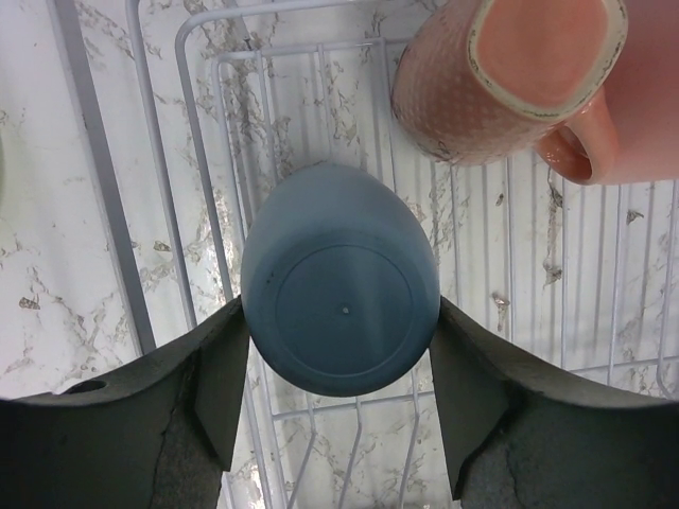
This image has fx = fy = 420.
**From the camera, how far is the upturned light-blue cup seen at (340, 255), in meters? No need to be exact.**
It's 0.11 meters away.

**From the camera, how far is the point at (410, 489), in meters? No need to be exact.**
It's 0.28 meters away.

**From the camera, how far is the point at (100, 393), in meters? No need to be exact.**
It's 0.07 meters away.

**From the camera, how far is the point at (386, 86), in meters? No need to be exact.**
It's 0.22 meters away.

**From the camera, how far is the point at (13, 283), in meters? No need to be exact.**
It's 0.22 meters away.

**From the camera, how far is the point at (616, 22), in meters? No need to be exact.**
It's 0.12 meters away.

